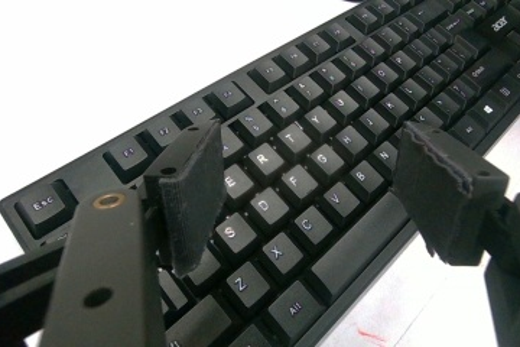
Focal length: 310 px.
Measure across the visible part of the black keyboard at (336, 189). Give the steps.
Real size ~ 13.0 cm
Edge pixels: (263, 56), (380, 267)
Size in pixels = sqrt((380 - 263)**2 + (267 - 56)**2) = 241 px
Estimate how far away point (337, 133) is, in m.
0.17
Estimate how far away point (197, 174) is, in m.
0.09
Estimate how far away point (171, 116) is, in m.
0.15
